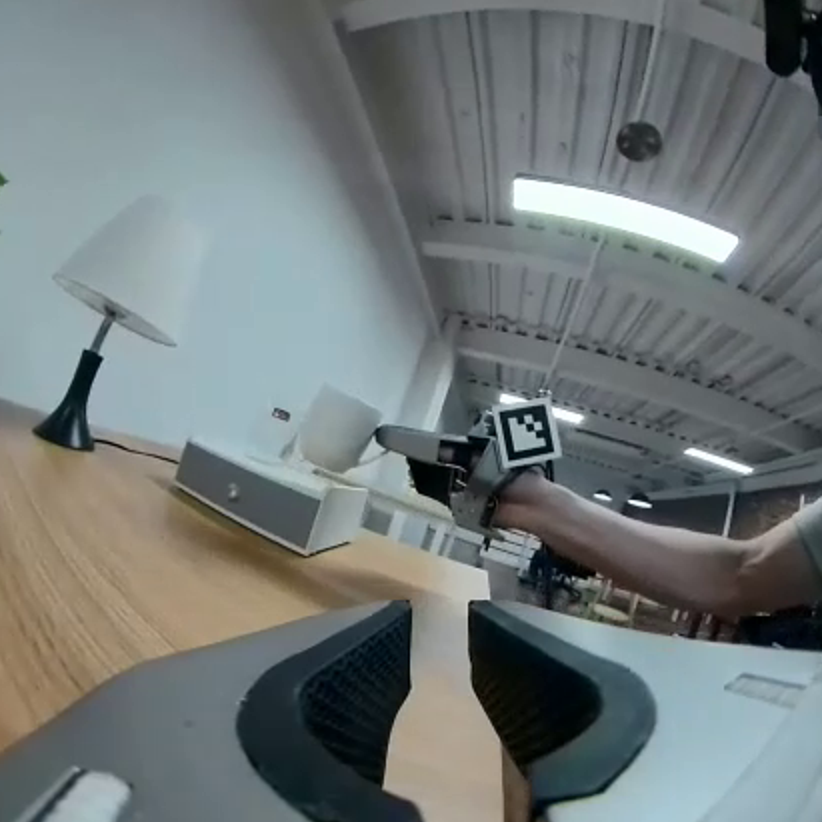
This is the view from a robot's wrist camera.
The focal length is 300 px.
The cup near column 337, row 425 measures 7.5 cm across.
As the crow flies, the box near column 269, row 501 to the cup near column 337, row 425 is 12.7 cm.
